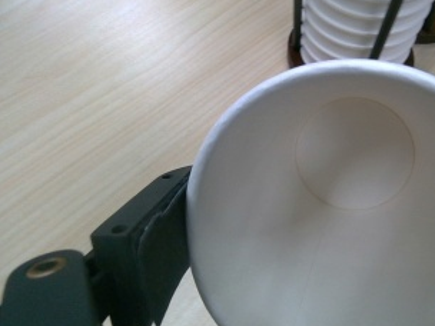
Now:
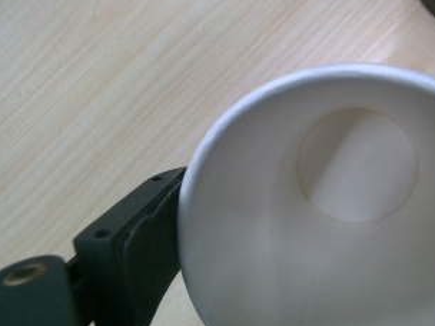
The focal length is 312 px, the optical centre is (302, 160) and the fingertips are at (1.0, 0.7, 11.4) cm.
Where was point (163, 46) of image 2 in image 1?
[87, 100]
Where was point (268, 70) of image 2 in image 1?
[183, 114]
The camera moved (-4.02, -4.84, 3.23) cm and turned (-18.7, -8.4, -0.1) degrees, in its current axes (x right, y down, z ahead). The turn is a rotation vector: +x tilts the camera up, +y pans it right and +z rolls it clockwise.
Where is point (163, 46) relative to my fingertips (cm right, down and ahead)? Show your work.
Same point in image 1: (87, 100)
Lens distortion: small
Without the rotation = (87, 100) rotated by (18.7, 8.4, 0.1) degrees = (128, -6)
Parallax in y = -6 - 46 = -52 px
Pixels from centre = -6 - 160 = -166 px
Depth = (focal length * move down - pixels from centre * move ahead) / parallax = (312 * (-4.84) - (-166) * 3.23) / (-52) = (-1510.08 - (-536.18)) / (-52) = -973.9 / (-52) = 18.7 cm
Right of the camera = (x - centre x) * depth / focal length = (163 - 302) * 18.7 / 312 = -8.3 cm
Down from the camera = (y - centre y) * depth / focal length = (46 - 160) * 18.7 / 312 = -6.8 cm
From the fingertips = (right, down, depth) - fingertips = (-8.3, -6.8, 18.7) - (1.0, 0.7, 11.4) = (-9.3, -7.5, 7.3) cm
If I closed now, would that point be between the fingertips? no
